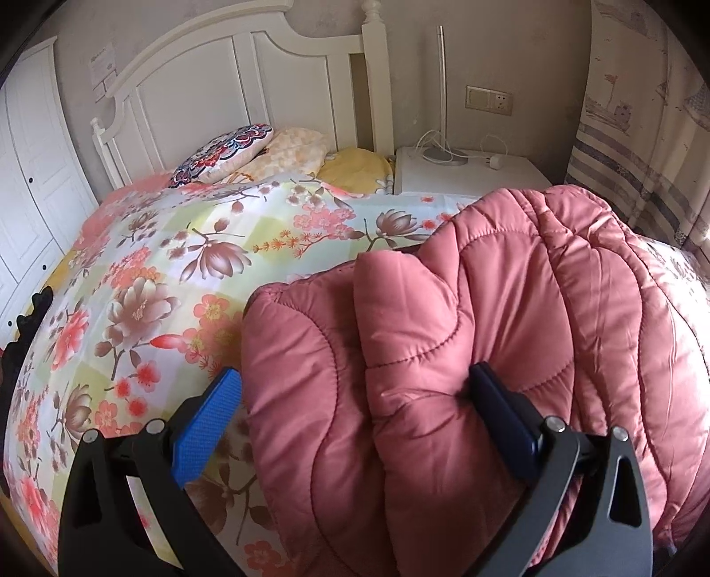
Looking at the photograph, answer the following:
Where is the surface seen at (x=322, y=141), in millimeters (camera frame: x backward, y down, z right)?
(-813, -500, -100)

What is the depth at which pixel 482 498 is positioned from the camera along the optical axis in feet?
0.208

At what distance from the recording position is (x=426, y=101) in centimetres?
72.2

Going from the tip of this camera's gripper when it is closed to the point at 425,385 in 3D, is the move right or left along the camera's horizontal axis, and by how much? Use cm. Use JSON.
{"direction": "right", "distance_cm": 2.7}

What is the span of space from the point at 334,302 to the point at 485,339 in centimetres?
6.8

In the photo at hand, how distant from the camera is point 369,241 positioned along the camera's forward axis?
0.906 feet

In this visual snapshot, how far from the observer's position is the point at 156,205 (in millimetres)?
303

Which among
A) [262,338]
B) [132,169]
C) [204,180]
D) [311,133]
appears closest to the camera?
[262,338]

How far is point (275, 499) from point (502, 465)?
0.276 feet

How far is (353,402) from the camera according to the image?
0.324 ft

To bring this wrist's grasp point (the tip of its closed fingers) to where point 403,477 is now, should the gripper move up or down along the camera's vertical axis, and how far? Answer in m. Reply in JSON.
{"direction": "down", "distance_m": 0.030}

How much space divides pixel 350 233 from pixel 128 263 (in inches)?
9.80

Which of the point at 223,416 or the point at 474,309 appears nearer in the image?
the point at 223,416

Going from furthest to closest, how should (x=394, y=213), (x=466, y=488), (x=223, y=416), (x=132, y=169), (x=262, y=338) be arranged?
(x=132, y=169) → (x=394, y=213) → (x=262, y=338) → (x=223, y=416) → (x=466, y=488)

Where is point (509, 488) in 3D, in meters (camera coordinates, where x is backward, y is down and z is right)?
(-0.061, 0.064, 0.051)

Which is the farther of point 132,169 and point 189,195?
point 132,169

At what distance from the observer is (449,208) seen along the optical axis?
0.302m

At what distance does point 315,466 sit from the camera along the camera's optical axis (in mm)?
84

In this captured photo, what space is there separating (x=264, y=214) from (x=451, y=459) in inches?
11.16

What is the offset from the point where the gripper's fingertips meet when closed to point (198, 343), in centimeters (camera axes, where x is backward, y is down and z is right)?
(-5.5, 0.6, -11.9)

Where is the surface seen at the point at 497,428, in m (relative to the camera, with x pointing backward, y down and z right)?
(-0.077, 0.048, 0.050)

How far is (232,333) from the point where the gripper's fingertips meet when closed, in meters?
0.119

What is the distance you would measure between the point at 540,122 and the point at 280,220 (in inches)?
39.17

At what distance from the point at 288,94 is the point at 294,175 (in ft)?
2.195

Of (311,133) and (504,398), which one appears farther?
(311,133)

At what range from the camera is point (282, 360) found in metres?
0.105

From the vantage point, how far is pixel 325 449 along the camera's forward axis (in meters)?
0.087
